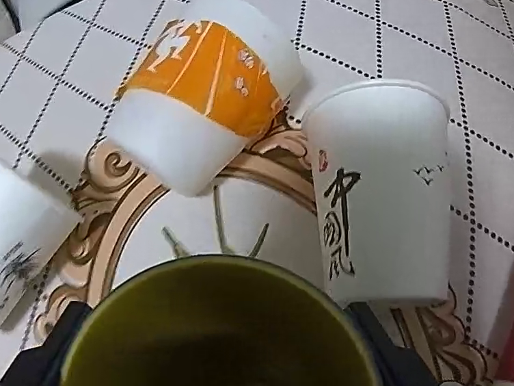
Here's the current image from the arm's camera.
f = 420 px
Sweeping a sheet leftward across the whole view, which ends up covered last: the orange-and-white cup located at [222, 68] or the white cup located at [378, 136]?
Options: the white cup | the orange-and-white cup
the orange-and-white cup

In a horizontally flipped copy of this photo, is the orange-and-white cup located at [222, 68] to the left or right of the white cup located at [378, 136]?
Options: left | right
right

